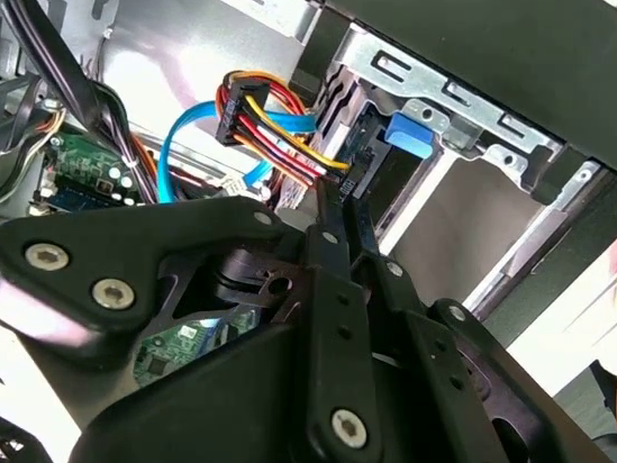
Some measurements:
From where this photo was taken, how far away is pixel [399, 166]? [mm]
169mm
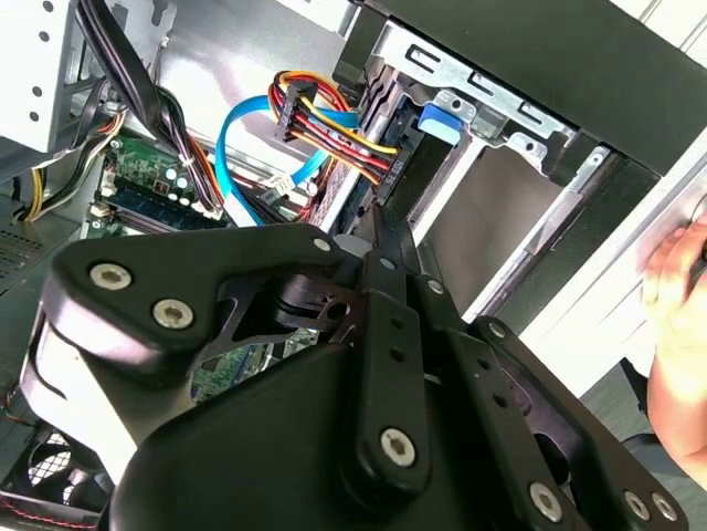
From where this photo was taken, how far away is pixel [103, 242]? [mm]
77mm
